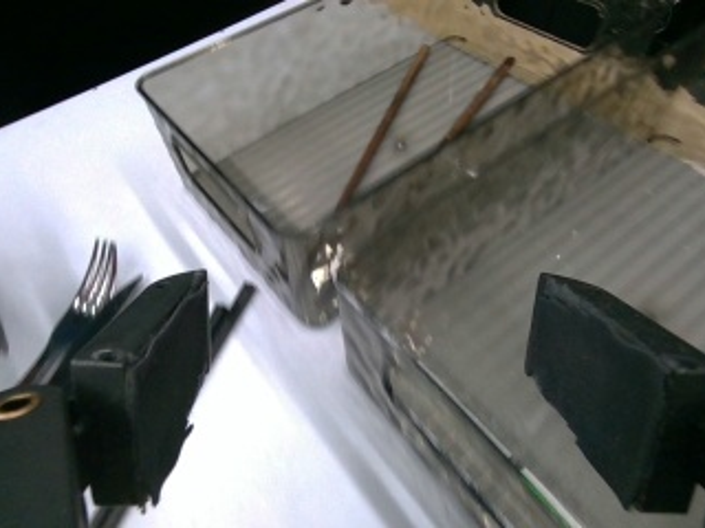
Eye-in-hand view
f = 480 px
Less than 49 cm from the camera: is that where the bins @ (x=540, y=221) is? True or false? True.
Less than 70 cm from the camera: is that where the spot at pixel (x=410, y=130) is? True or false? True.
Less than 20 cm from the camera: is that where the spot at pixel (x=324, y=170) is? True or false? False.
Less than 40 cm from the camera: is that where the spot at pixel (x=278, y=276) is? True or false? True.
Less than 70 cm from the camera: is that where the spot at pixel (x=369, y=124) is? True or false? True.
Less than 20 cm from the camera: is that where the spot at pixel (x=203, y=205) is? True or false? False.
